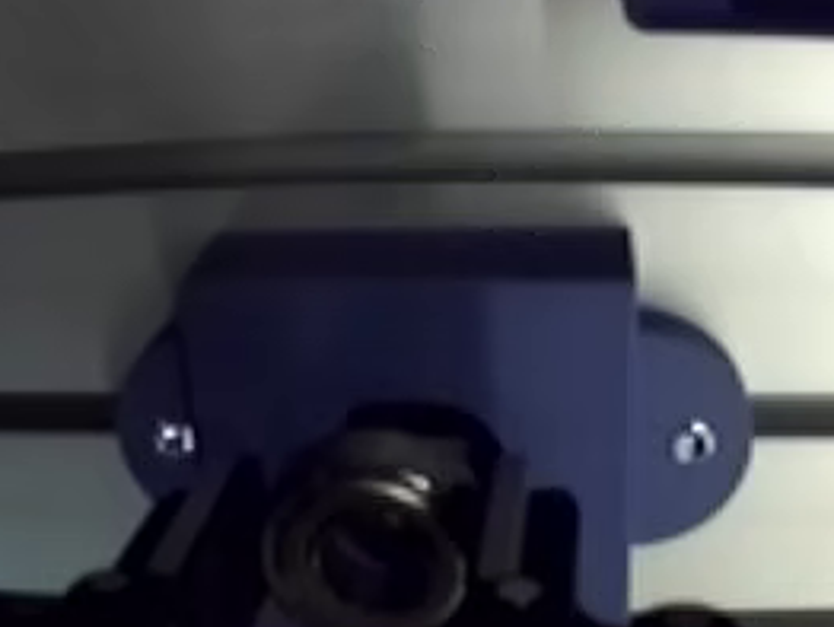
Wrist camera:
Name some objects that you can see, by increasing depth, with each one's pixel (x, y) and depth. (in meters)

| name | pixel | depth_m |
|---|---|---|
| blue mounting block | [272, 342] | 0.196 |
| metal bolt | [692, 443] | 0.223 |

